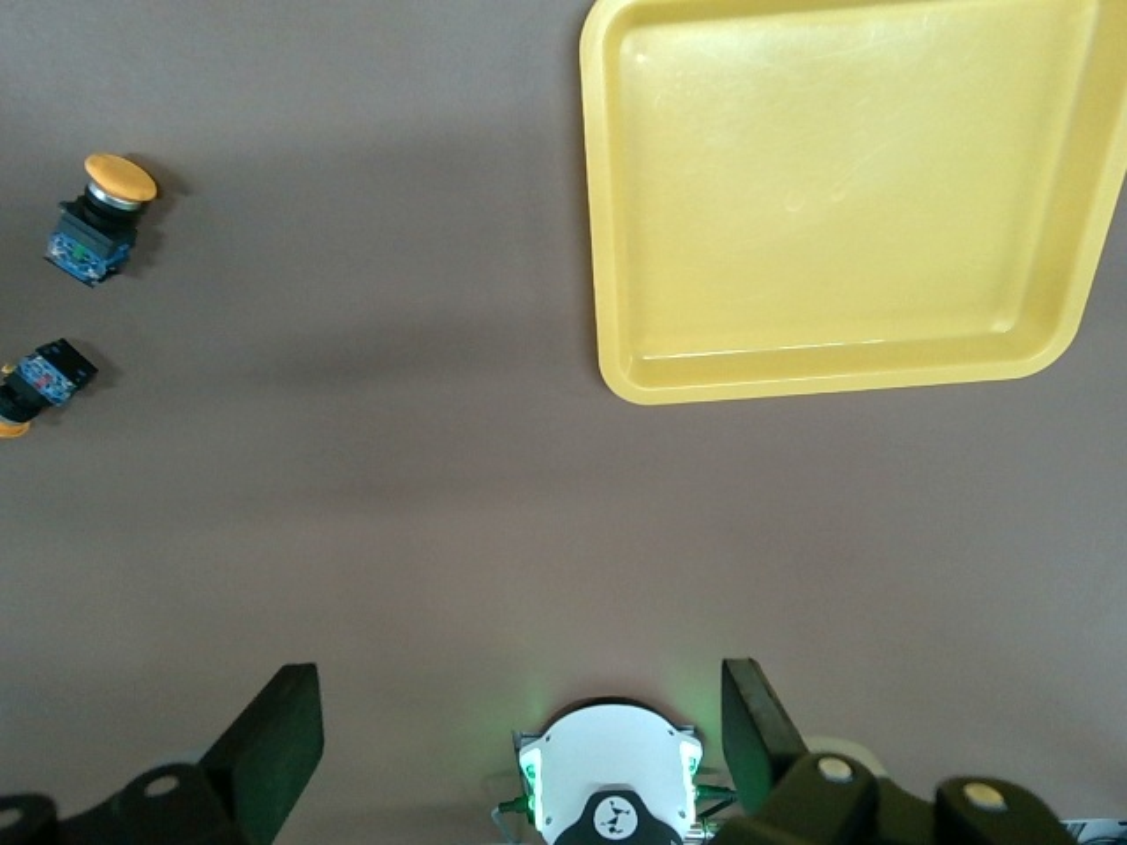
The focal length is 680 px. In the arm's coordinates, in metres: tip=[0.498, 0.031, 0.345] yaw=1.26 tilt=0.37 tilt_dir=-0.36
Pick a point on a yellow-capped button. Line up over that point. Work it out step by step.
Yellow-capped button: at (115, 175)
Spot straight below the gripper: (554, 274)
Offset right in the picture: about -0.267 m
Offset up in the picture: about 0.074 m
Picture right, in the arm's axes = (cos(yaw), sin(yaw)) = (cos(1.26), sin(1.26)) = (0.306, 0.952)
Picture up, in the arm's axes = (-sin(yaw), cos(yaw)) = (-0.952, 0.306)
Move = offset right * picture right + offset up * picture up = -0.267 * (0.306, 0.952) + 0.074 * (-0.952, 0.306) = (-0.152, -0.232) m
New position = tip + move = (0.498, 0.031) + (-0.152, -0.232) = (0.346, -0.201) m
Length of the move = sqrt((-0.152)^2 + (-0.232)^2) = 0.277 m
Lined up already (within 0.02 m)? 0.277 >= 0.02, so no
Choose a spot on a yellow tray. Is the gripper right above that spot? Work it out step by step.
Yellow tray: at (854, 194)
Spot straight below the gripper: (554, 274)
Offset right in the picture: about 0.202 m
Offset up in the picture: about 0.052 m
Picture right, in the arm's axes = (cos(yaw), sin(yaw)) = (cos(1.26), sin(1.26)) = (0.306, 0.952)
Picture up, in the arm's axes = (-sin(yaw), cos(yaw)) = (-0.952, 0.306)
Move = offset right * picture right + offset up * picture up = 0.202 * (0.306, 0.952) + 0.052 * (-0.952, 0.306) = (0.012, 0.208) m
New position = tip + move = (0.498, 0.031) + (0.012, 0.208) = (0.510, 0.239) m
Length of the move = sqrt(0.012^2 + 0.208^2) = 0.208 m
Lined up (within 0.02 m)? 0.208 >= 0.02, so no
